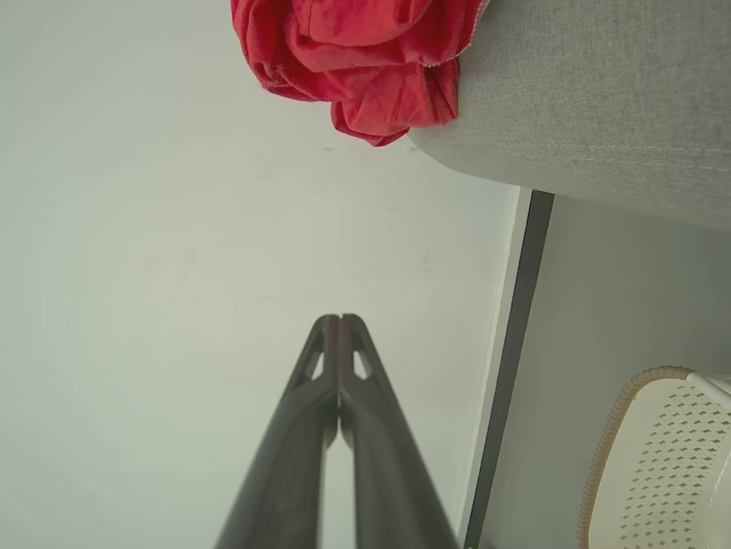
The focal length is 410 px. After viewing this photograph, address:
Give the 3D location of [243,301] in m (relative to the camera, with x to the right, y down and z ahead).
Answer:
(-0.203, 0.045, 0.667)

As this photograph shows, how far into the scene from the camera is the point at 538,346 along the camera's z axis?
746 millimetres

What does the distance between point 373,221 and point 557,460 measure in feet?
1.733

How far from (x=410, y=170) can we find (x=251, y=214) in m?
0.252

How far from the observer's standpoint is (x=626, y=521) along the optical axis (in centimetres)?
42.9

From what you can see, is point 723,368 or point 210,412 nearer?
point 723,368

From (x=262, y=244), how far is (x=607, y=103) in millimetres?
534

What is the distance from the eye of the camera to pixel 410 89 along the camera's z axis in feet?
0.923

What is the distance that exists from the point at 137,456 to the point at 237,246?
0.476 metres

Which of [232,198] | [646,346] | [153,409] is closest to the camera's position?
[646,346]

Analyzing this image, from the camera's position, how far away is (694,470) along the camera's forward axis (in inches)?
16.48

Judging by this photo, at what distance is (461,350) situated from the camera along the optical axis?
0.760 metres

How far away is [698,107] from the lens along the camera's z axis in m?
0.143

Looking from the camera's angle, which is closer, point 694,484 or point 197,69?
point 694,484

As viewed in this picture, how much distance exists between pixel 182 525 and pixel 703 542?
2.984ft

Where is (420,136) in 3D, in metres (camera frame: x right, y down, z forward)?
(0.054, -0.135, 0.414)

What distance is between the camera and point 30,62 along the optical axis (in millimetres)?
515

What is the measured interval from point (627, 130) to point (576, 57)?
4.0 centimetres

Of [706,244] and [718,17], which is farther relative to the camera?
[706,244]

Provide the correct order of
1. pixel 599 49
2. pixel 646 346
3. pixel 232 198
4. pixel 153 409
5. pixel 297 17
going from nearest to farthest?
pixel 599 49
pixel 297 17
pixel 646 346
pixel 232 198
pixel 153 409

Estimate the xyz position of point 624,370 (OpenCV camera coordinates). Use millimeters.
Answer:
(365, 135, 558)

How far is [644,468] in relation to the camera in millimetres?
412

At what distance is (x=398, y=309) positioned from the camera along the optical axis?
714 mm
